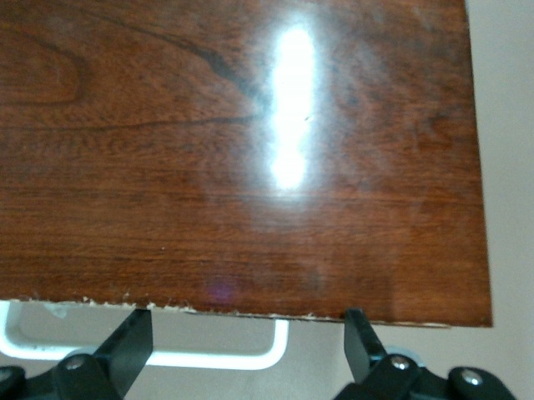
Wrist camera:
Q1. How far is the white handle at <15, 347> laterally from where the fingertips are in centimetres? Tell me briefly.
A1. Estimate: 13.4 cm to the left.

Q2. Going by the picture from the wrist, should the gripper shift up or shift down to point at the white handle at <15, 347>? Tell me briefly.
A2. Should be down.

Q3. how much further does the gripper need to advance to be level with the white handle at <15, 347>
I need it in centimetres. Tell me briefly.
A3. About 1.7 cm, forward only.

